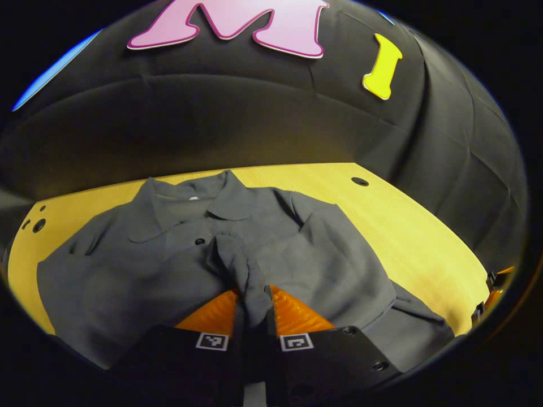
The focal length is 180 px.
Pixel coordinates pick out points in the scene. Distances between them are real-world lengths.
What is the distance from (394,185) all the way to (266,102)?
595 millimetres

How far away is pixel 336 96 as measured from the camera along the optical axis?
33.6 centimetres

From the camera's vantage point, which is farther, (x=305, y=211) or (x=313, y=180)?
(x=313, y=180)

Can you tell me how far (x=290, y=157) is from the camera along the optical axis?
463 millimetres

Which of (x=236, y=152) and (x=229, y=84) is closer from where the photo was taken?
(x=229, y=84)

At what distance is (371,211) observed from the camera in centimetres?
34.0

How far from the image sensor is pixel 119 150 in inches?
9.81

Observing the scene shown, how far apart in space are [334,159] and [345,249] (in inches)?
16.19

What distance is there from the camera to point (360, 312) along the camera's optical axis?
0.124 meters

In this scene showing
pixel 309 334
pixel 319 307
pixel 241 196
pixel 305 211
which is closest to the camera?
pixel 309 334

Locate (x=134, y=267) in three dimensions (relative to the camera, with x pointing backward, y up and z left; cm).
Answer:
(-15.4, -8.6, 15.8)

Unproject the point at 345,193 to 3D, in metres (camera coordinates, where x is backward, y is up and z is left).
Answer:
(-0.391, 0.027, -0.170)

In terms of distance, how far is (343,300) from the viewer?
141mm

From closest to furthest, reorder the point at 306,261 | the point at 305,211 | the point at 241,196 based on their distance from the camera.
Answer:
the point at 306,261
the point at 305,211
the point at 241,196

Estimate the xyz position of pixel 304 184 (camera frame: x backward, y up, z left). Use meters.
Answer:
(-0.396, 0.048, -0.073)

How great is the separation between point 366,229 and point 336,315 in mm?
204

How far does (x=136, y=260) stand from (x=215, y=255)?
0.108 meters

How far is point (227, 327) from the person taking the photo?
7.5 cm

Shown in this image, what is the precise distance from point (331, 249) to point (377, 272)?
69 mm

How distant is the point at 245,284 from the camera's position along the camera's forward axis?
0.130 metres

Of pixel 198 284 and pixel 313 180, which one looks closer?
pixel 198 284

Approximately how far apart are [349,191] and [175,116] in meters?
0.408

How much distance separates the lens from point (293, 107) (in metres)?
0.333
